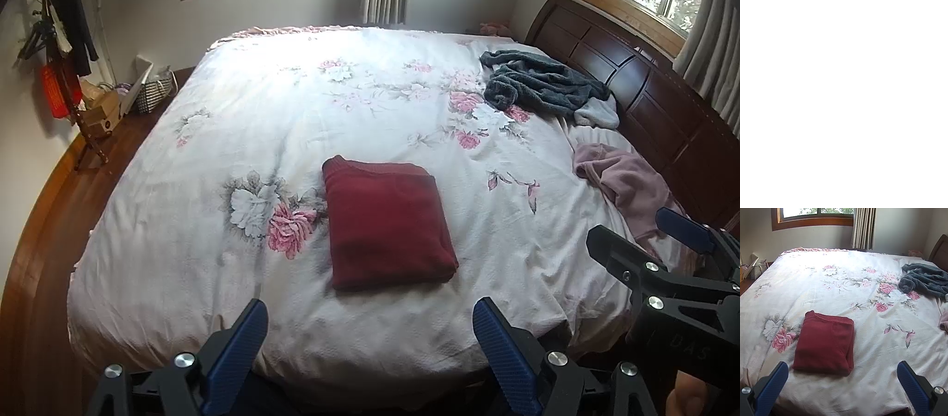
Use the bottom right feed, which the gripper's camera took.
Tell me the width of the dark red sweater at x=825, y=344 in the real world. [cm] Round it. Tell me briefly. Best guess: 24 cm.
